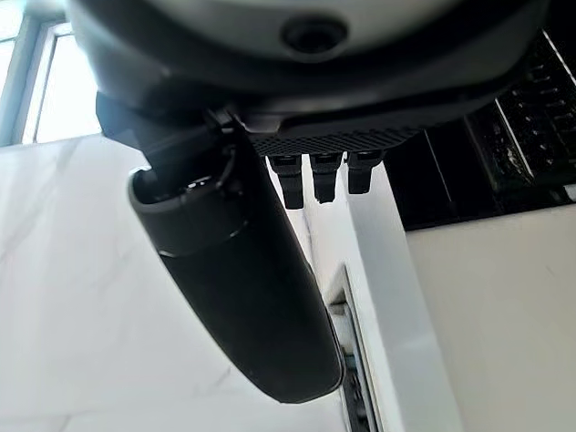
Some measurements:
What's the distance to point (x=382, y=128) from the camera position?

~2.4 in

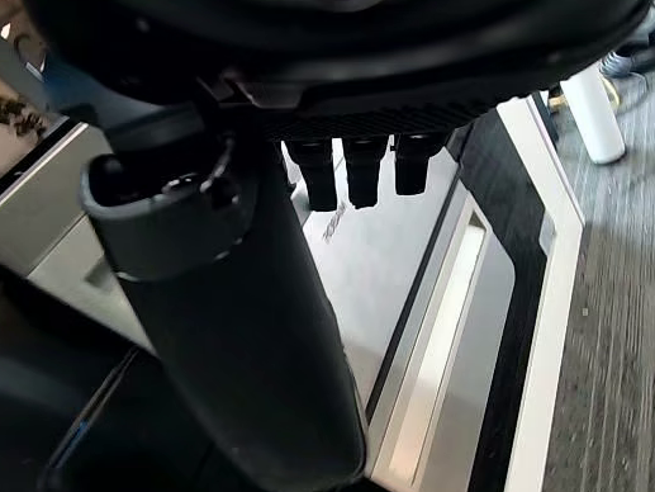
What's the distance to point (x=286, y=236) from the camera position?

~2.6 in

